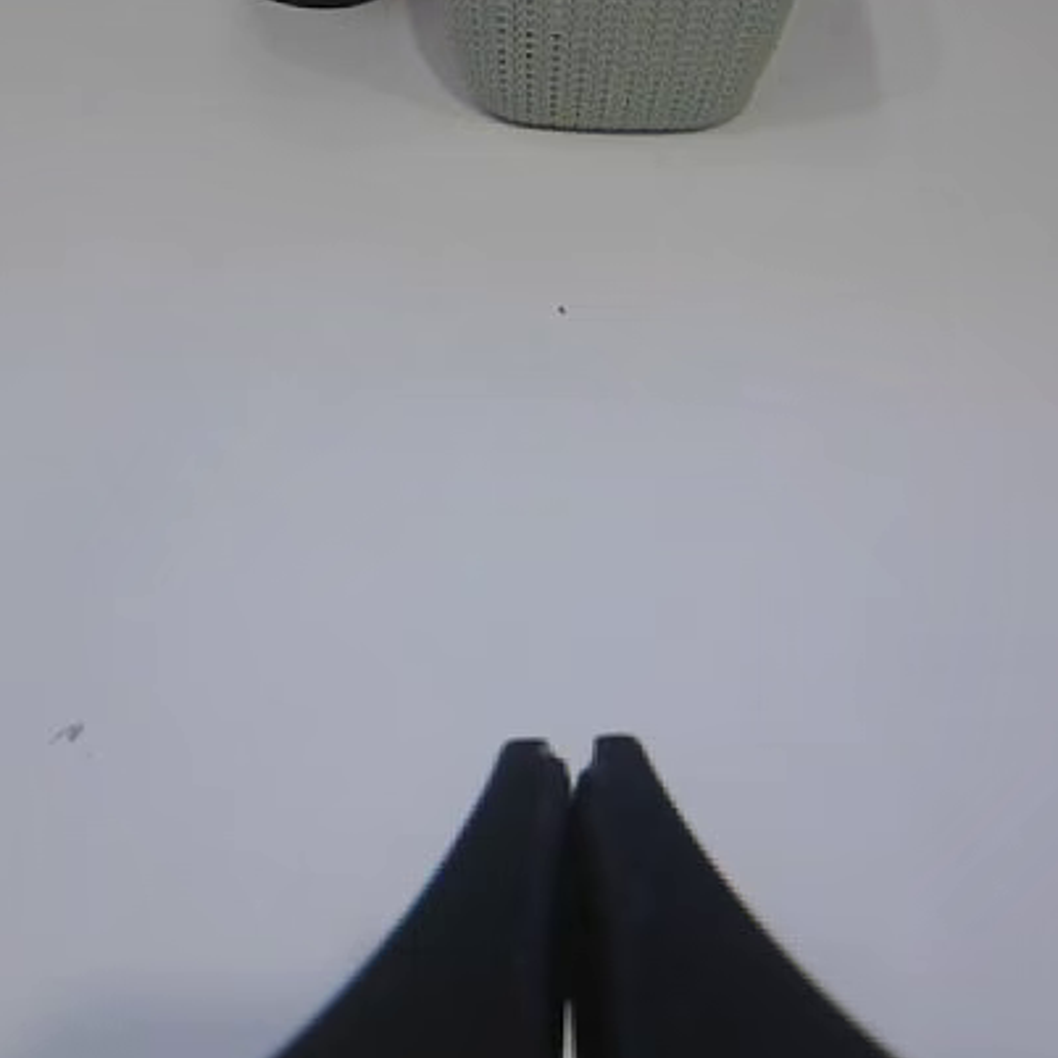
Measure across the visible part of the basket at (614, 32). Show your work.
Physical size: about 13.5 cm
Edge pixels: (446, 28), (782, 28)
Size in pixels = 782 - 446 = 336 px
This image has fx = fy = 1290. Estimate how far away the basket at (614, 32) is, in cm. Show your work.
Distance from the camera = focal length * physical size / size in pixels = 1290 * 13.5 / 336 = 51.8 cm
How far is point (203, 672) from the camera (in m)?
0.373
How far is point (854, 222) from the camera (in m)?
0.516
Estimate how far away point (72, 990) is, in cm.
31.6
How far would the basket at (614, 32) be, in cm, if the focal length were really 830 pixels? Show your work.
Distance from the camera = focal length * physical size / size in pixels = 830 * 13.5 / 336 = 33.3 cm
